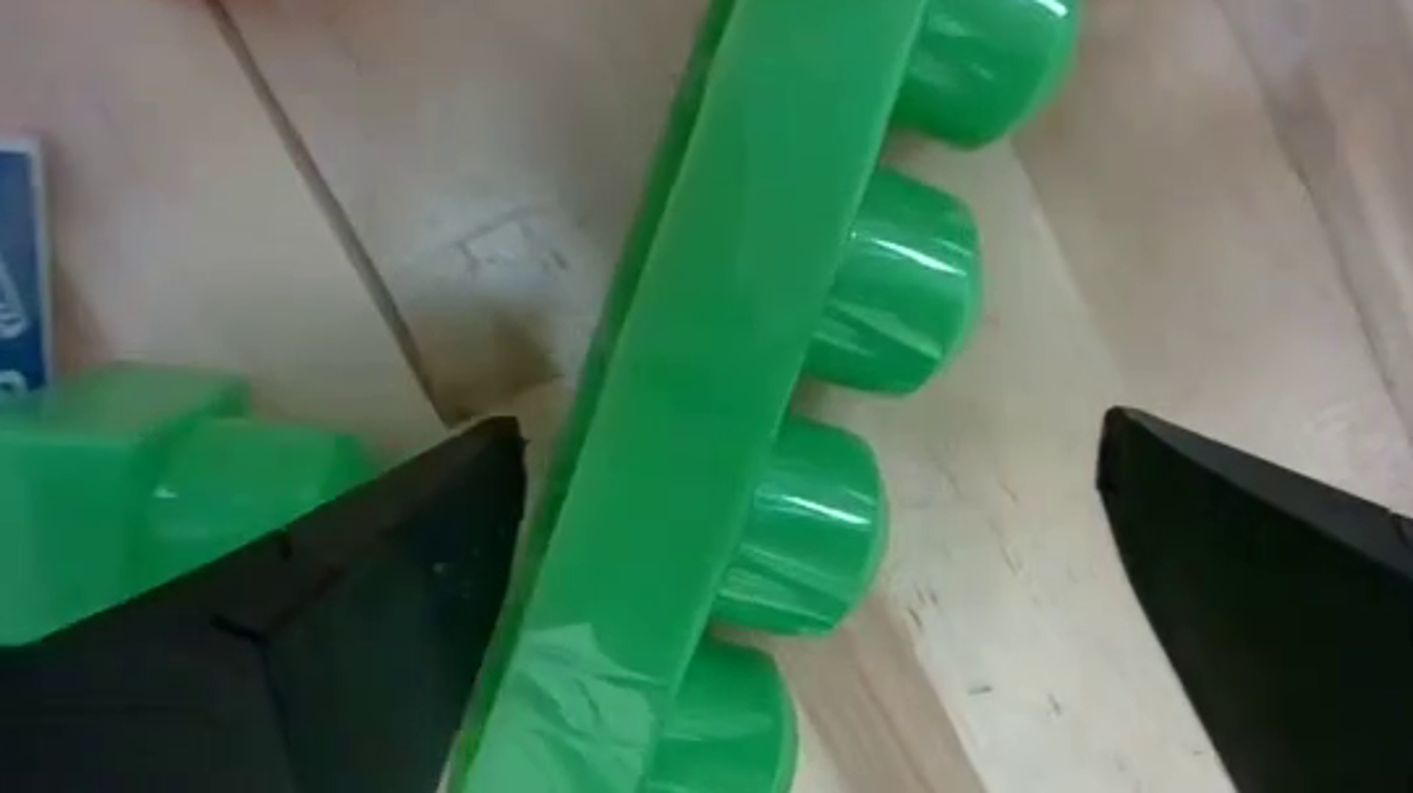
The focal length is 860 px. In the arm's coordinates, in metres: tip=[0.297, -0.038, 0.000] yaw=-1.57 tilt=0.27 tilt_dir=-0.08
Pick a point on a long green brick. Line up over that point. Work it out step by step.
Long green brick: at (754, 349)
Where the gripper would land: (829, 463)
Gap right in the image ~ -0.010 m
Gap up in the image ~ 0.017 m
Image right, in the arm's axes = (cos(yaw), sin(yaw)) = (cos(-1.57), sin(-1.57)) = (0.001, -1.000)
Image up, in the arm's axes = (-sin(yaw), cos(yaw)) = (1.000, 0.001)
Move = gap right * image right + gap up * image up = -0.010 * (0.001, -1.000) + 0.017 * (1.000, 0.001) = (0.017, 0.010) m
Target = tip + move = (0.297, -0.038) + (0.017, 0.010) = (0.314, -0.028) m
Length of the move = sqrt(0.017**2 + 0.010**2) = 0.01972 m
Lined up already (within 0.02 m)? 0.01972 < 0.02, so yes
